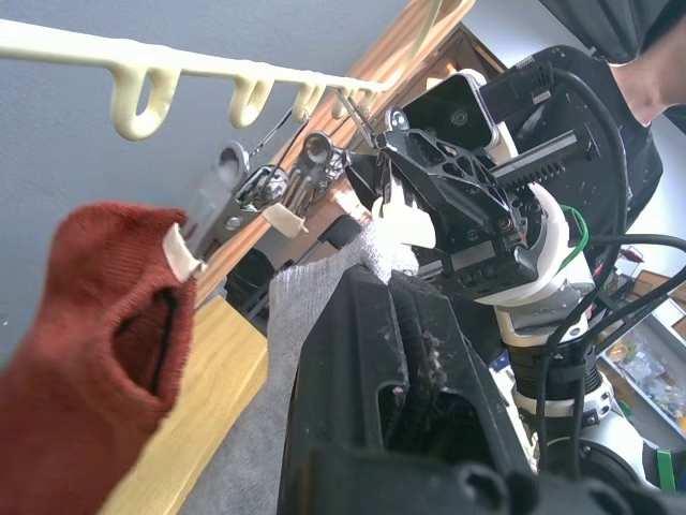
Comparing the surface at (x=483, y=226) and the surface at (x=554, y=467), the smaller distance from the camera belongs to the surface at (x=483, y=226).
In this image, the depth of the surface at (x=560, y=373) is roughly 0.290 m.
From the viewpoint of this photo, the surface at (x=640, y=455) is 0.298 m away.
Relative to the camera, the surface at (x=310, y=348) sits at a depth of 0.069 m.
